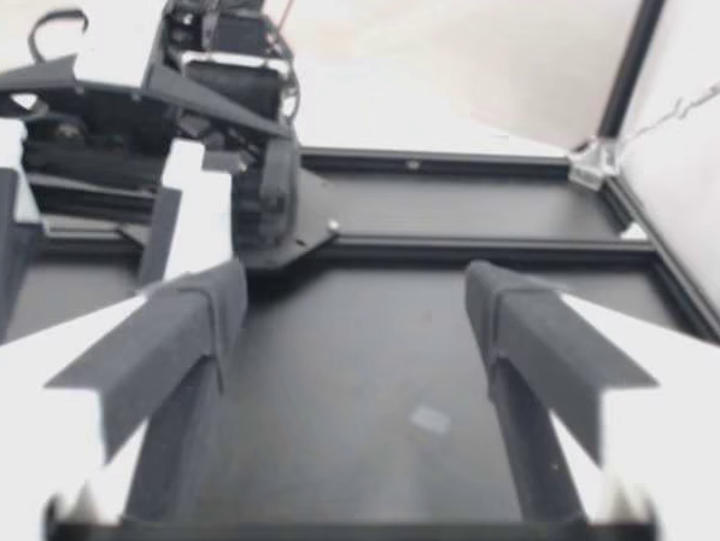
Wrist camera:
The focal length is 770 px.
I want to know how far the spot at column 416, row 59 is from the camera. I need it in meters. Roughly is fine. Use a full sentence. In camera coordinates, the spot at column 416, row 59 has a depth of 0.95 m.
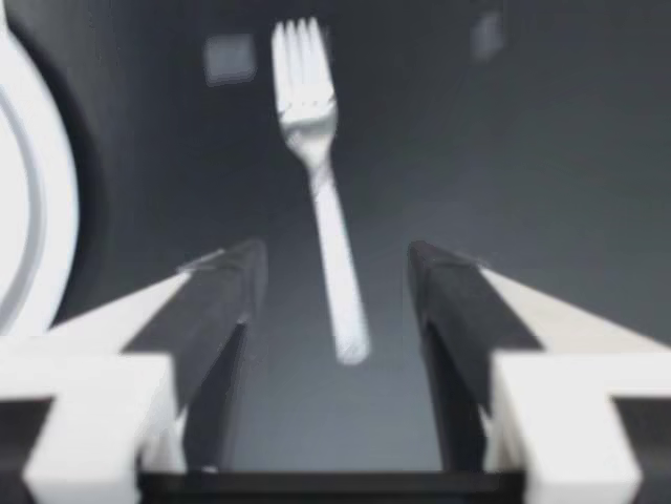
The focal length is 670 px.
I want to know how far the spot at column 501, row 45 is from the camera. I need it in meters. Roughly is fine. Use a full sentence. In camera coordinates, the spot at column 501, row 45 has a depth of 0.36 m.
